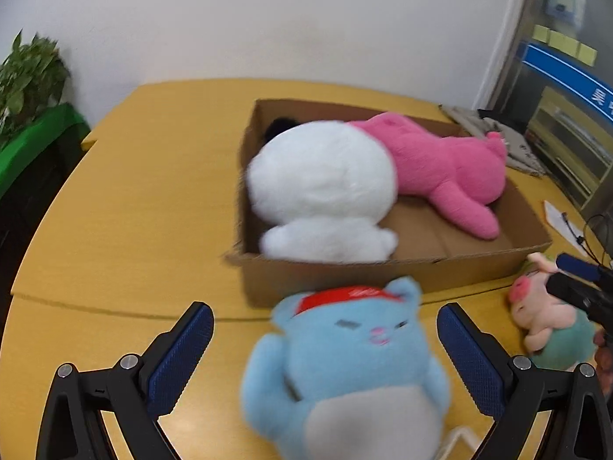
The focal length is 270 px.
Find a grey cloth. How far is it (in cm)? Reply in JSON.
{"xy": [521, 156], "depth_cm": 68.3}
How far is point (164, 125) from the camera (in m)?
0.49
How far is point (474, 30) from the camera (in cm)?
71.5
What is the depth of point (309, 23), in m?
0.68
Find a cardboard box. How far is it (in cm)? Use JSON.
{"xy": [443, 258], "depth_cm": 25.2}
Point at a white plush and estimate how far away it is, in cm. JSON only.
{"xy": [321, 181], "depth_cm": 24.4}
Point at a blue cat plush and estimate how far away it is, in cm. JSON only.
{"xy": [347, 394], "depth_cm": 14.6}
